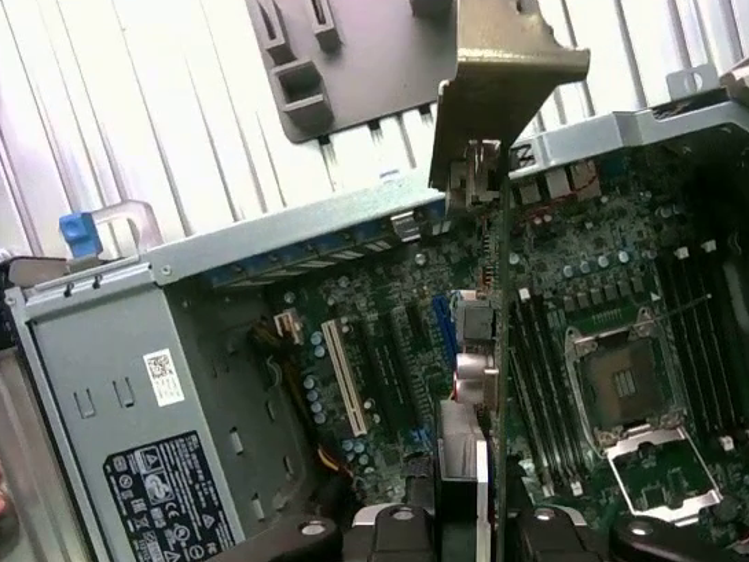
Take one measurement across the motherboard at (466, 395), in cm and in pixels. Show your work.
Real size ≈ 32.3 cm
Opposite edges: (314, 428), (736, 337)
Apparent size = √((736 − 314)² + (428 − 337)²) = 432 px
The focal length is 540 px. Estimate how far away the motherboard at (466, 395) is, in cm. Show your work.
Depth = focal length × real size ÷ apparent size = 540 × 32.3 ÷ 432 = 40.4 cm
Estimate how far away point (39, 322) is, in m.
0.25
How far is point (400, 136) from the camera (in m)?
0.41
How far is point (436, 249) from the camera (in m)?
0.40
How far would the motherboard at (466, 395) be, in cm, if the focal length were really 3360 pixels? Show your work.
Depth = focal length × real size ÷ apparent size = 3360 × 32.3 ÷ 432 = 251.2 cm
